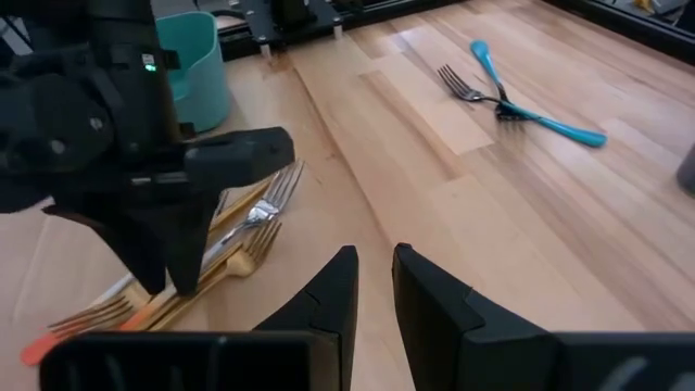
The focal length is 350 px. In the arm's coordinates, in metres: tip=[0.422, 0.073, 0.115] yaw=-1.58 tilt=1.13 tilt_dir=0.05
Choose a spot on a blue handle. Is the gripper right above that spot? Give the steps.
Blue handle: pixel (592, 139)
Going straight down, the gripper lands at: (391, 384)
Error right in the picture ≈ 0.195 m
Error up in the picture ≈ 0.192 m
Picture right, in the arm's axes = (cos(yaw), sin(yaw)) = (cos(-1.58), sin(-1.58)) = (-0.009, -1.000)
Picture up, in the arm's axes = (-sin(yaw), cos(yaw)) = (1.000, -0.009)
Move = error right · picture right + error up · picture up = 0.195 · (-0.009, -1.000) + 0.192 · (1.000, -0.009) = (0.190, -0.197) m
Target = tip + move = (0.422, 0.073) + (0.190, -0.197) = (0.612, -0.124) m
Distance to move = √(0.190² + (-0.197)²) = 0.274 m
Lined up (within 0.02 m)? 0.274 ≥ 0.02, so no
